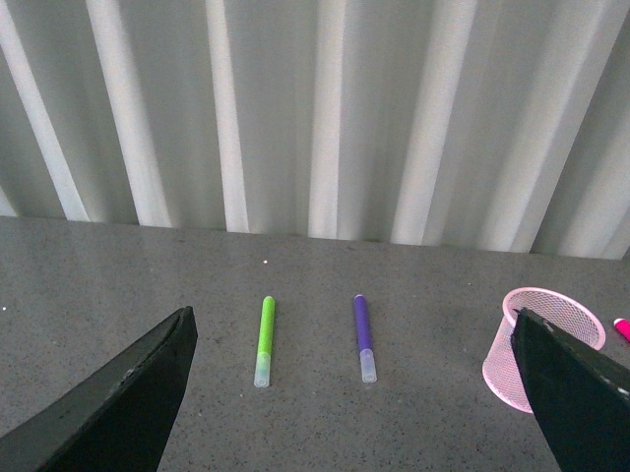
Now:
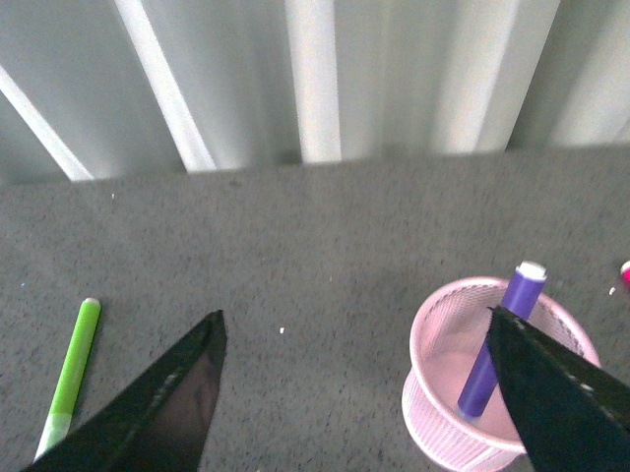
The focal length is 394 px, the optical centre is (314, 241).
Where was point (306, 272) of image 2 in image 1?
[409, 302]
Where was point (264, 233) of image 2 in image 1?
[376, 278]
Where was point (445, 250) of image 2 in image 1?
[498, 301]
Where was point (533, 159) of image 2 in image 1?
[549, 260]
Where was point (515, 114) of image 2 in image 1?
[537, 228]
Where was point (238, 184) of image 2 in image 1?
[352, 249]
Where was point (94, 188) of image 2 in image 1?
[249, 238]
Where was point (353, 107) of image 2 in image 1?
[437, 209]
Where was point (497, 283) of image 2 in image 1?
[547, 293]
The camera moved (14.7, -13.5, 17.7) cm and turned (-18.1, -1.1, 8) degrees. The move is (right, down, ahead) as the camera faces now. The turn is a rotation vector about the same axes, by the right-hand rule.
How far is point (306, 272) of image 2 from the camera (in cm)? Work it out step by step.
Same point in image 1: (409, 302)
Lens distortion: small
Corrected for the turn = (409, 302) rotated by (18.1, 1.1, -8) degrees = (417, 162)
Shift in x = 417 - 306 = 111 px
Pixels from centre = 417 - 314 = 103 px
Depth = (focal length · move right - pixels from centre · move ahead) / shift = (394 · 14.7 - 103 · 17.7) / 111 = (5791.8 - 1823.1) / 111 = 3968.7 / 111 = 35.8 cm
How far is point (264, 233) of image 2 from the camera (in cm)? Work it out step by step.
Same point in image 1: (376, 278)
Lens distortion: small
Corrected for the turn = (376, 278) rotated by (18.1, 1.1, -8) degrees = (381, 142)
Shift in x = 381 - 264 = 117 px
Pixels from centre = 381 - 314 = 67 px
Depth = (focal length · move right - pixels from centre · move ahead) / shift = (394 · 14.7 - 67 · 17.7) / 117 = (5791.8 - 1185.9) / 117 = 4605.9 / 117 = 39.4 cm
